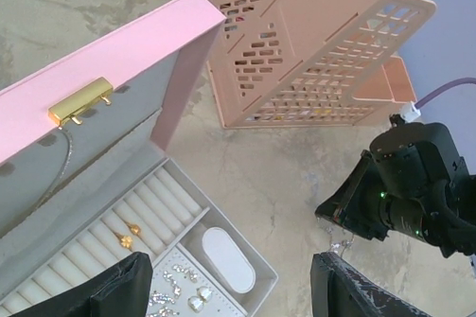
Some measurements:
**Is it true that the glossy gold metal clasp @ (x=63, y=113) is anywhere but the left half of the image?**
No.

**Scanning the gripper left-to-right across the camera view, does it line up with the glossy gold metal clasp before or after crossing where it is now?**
Before.

